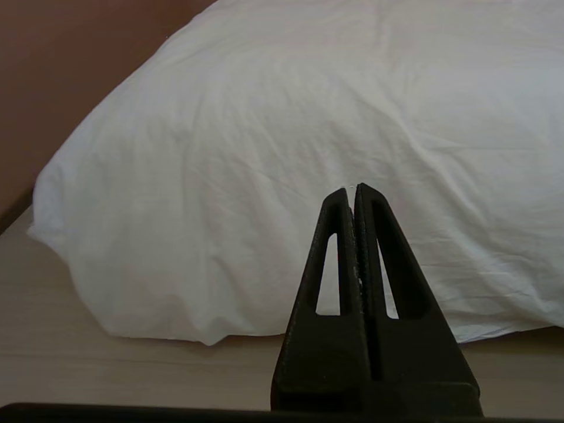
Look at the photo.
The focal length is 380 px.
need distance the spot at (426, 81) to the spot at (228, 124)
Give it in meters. 0.283
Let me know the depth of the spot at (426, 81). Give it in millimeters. 520
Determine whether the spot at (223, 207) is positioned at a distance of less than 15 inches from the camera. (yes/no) no
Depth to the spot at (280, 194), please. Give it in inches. 22.0
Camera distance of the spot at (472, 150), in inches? 19.4
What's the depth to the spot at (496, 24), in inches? 26.0
